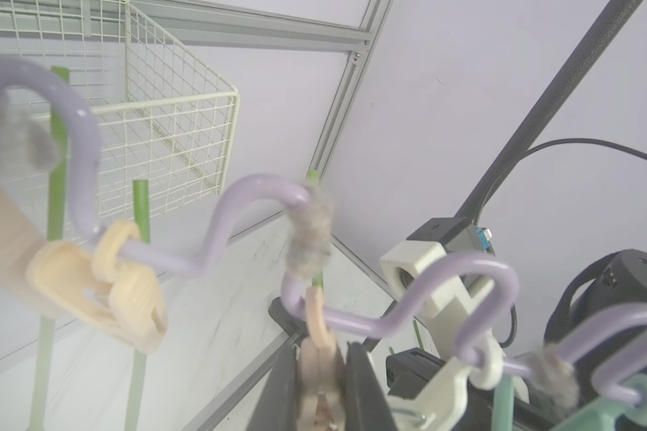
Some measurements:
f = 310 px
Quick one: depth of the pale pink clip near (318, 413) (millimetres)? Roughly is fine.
85
